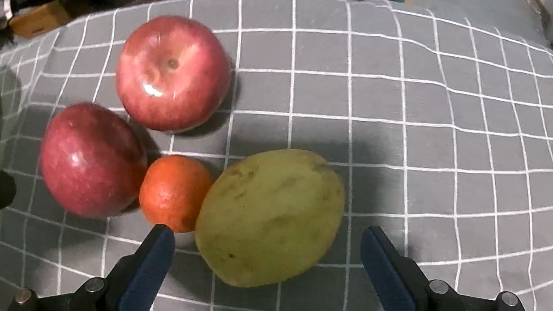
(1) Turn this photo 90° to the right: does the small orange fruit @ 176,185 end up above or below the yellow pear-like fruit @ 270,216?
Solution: above
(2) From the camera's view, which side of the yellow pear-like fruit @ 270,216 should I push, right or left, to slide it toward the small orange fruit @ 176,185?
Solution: right
